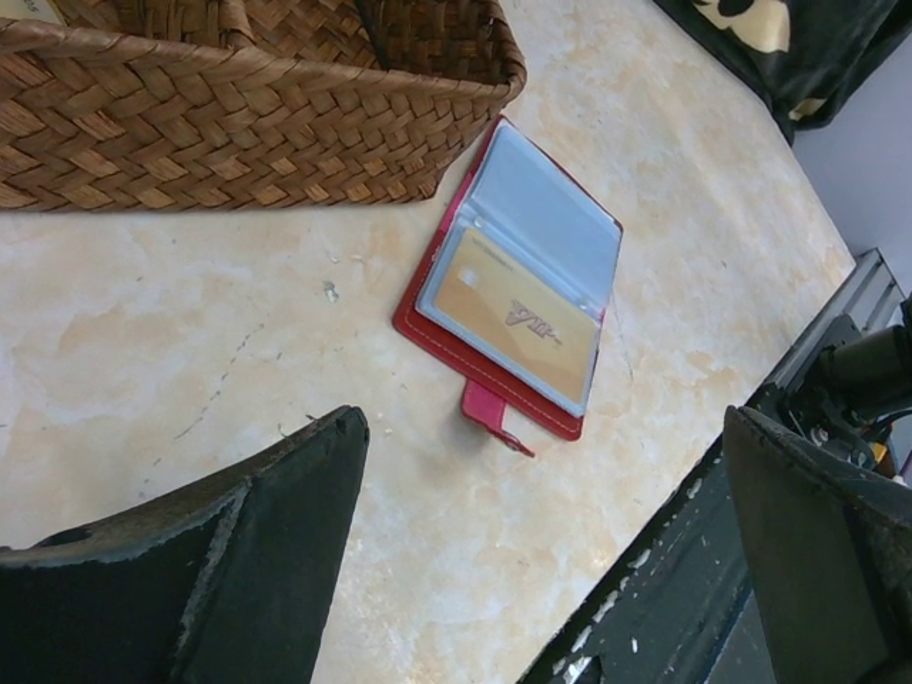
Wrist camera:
Say the basket at (166, 106) is blown leftward. Does it drift toward the middle or the edge of the image?
A. the edge B. the middle
A. the edge
In a 1x2 grid whose cells are indexed by increasing x, which cell contains the basket at (166, 106), column 1 or column 0?
A. column 1 B. column 0
B. column 0
